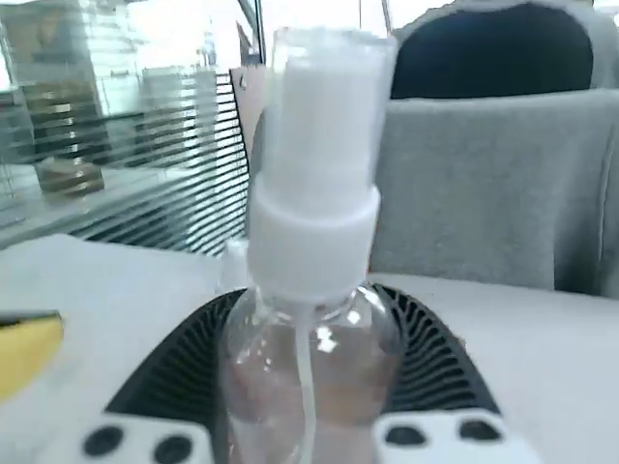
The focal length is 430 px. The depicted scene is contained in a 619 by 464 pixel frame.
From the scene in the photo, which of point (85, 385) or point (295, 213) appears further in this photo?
point (85, 385)

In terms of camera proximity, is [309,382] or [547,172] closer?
[309,382]

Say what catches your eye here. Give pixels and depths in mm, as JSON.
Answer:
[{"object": "held bottle", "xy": [309, 358], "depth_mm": 92}]

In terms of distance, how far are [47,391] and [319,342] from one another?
36.3 cm

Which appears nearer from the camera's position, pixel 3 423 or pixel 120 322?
pixel 3 423

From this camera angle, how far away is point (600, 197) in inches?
16.18

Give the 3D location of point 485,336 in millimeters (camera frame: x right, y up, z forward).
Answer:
(147, -92, 385)

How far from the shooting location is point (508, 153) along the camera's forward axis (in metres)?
0.404

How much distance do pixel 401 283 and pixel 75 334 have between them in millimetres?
337

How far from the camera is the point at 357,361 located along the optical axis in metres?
0.095

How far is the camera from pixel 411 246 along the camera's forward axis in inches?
18.56

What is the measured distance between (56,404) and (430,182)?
1.252 ft

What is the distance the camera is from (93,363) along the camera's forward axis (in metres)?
0.389

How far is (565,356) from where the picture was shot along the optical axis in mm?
355

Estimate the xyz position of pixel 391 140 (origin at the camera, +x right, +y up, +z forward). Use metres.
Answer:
(0.074, 0.092, 0.438)

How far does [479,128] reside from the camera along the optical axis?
0.402 m

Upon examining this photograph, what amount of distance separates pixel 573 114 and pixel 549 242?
0.416 feet

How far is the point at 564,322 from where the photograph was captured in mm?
397
